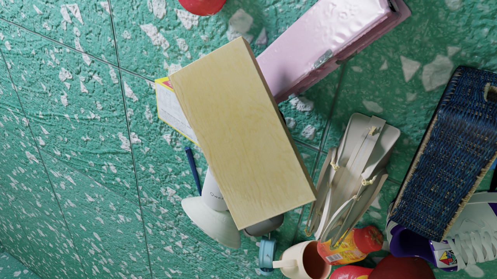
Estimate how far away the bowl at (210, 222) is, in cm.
84.5
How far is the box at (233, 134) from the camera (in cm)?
55.5
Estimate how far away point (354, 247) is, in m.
0.688
